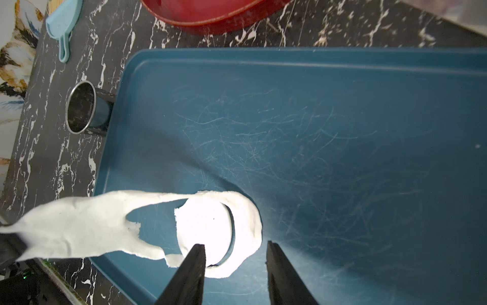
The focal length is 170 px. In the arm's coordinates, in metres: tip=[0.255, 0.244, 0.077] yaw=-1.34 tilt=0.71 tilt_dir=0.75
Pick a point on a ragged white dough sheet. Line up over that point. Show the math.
Ragged white dough sheet: pixel (79, 224)
Going straight down, the gripper lands at: (262, 226)
Gap right in the picture ≈ -0.106 m
Gap up in the picture ≈ 0.007 m
Picture right, in the arm's axes = (cos(yaw), sin(yaw)) = (cos(-1.34), sin(-1.34)) = (0.229, -0.973)
Picture up, in the arm's axes = (-sin(yaw), cos(yaw)) = (0.973, 0.229)
Move = gap right × picture right + gap up × picture up = -0.106 × (0.229, -0.973) + 0.007 × (0.973, 0.229) = (-0.017, 0.105) m
Target = tip + move = (0.255, 0.244) + (-0.017, 0.105) = (0.238, 0.349) m
Distance to move = √((-0.017)² + 0.105²) = 0.106 m
Lined up before the move (within 0.02 m)? 0.106 ≥ 0.02, so no
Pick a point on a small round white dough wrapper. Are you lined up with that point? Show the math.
Small round white dough wrapper: pixel (203, 224)
Going straight down, the gripper lands at: (262, 226)
Gap right in the picture ≈ -0.058 m
Gap up in the picture ≈ -0.004 m
Picture right, in the arm's axes = (cos(yaw), sin(yaw)) = (cos(-1.34), sin(-1.34)) = (0.229, -0.973)
Picture up, in the arm's axes = (-sin(yaw), cos(yaw)) = (0.973, 0.229)
Move = gap right × picture right + gap up × picture up = -0.058 × (0.229, -0.973) + (-0.004) × (0.973, 0.229) = (-0.017, 0.056) m
Target = tip + move = (0.255, 0.244) + (-0.017, 0.056) = (0.238, 0.300) m
Distance to move = √((-0.017)² + 0.056²) = 0.059 m
Lined up (within 0.02 m)? 0.059 ≥ 0.02, so no
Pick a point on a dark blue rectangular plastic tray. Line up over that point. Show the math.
Dark blue rectangular plastic tray: pixel (316, 118)
Going straight down, the gripper lands at: (262, 226)
Gap right in the picture ≈ 0.047 m
Gap up in the picture ≈ 0.085 m
Picture right, in the arm's axes = (cos(yaw), sin(yaw)) = (cos(-1.34), sin(-1.34)) = (0.229, -0.973)
Picture up, in the arm's axes = (-sin(yaw), cos(yaw)) = (0.973, 0.229)
Move = gap right × picture right + gap up × picture up = 0.047 × (0.229, -0.973) + 0.085 × (0.973, 0.229) = (0.093, -0.026) m
Target = tip + move = (0.255, 0.244) + (0.093, -0.026) = (0.348, 0.218) m
Distance to move = √(0.093² + (-0.026)²) = 0.097 m
Lined up before the move (within 0.02 m)? 0.097 ≥ 0.02, so no
